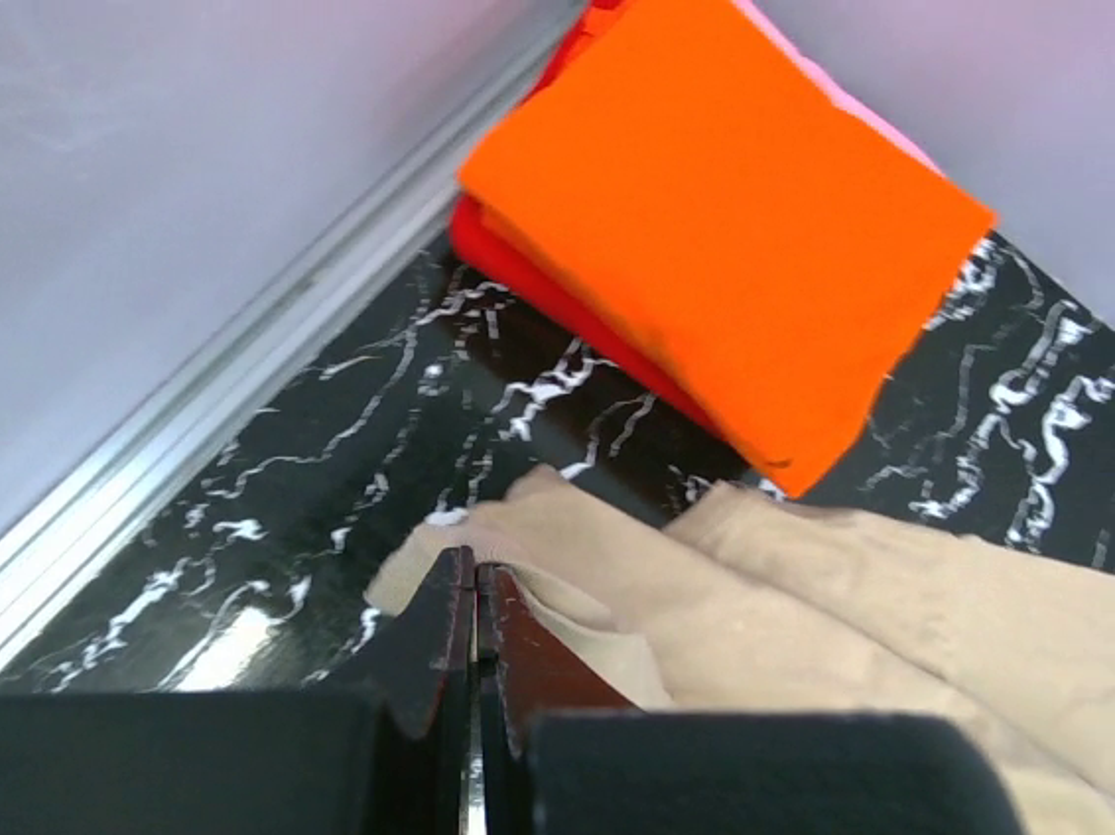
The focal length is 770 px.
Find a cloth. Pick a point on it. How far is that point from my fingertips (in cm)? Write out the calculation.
Where the fingertips would meet: pixel (477, 579), depth ≈ 14.9 cm
Cloth: pixel (775, 314), depth ≈ 37.1 cm
Ahead = object depth − fingertip depth = 37.1 − 14.9 = 22.2 cm
Right of the fingertips ≈ 14.1 cm
Down from the fingertips ≈ -10.0 cm
Straight-line distance = √(ahead² + right² + down²) = √(22.2² + 14.1² + (-10.0)²) = 28.1 cm
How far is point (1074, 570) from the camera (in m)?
0.468
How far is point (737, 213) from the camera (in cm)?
37.9
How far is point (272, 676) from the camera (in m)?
0.377
